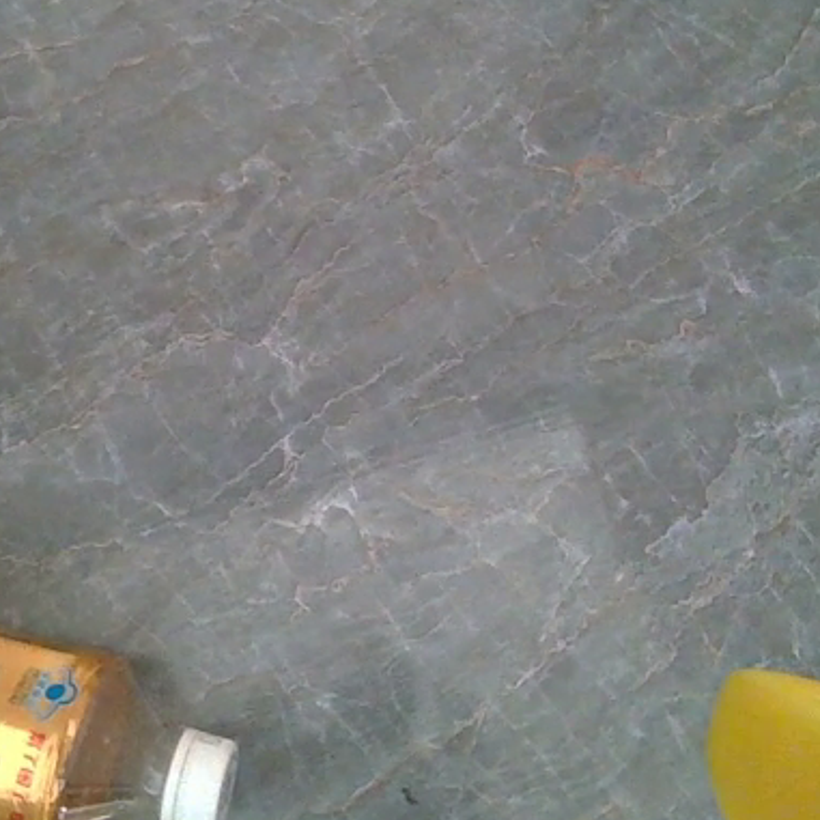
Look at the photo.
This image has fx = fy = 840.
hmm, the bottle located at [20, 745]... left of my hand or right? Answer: Left
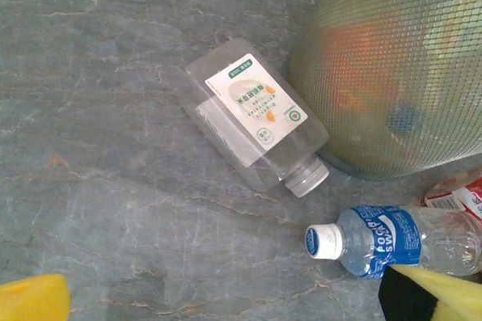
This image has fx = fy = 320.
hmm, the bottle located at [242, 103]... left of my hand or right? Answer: Right
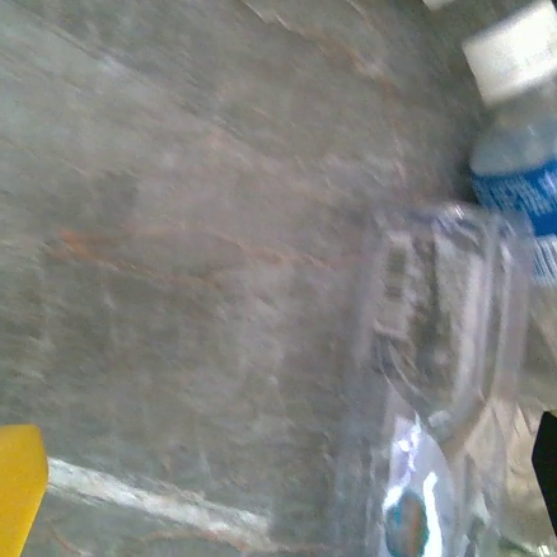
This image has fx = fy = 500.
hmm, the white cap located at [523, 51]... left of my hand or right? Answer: Right
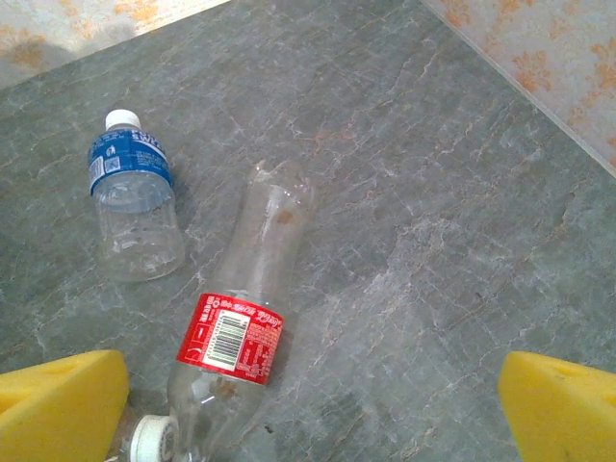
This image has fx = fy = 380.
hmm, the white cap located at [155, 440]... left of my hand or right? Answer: Left
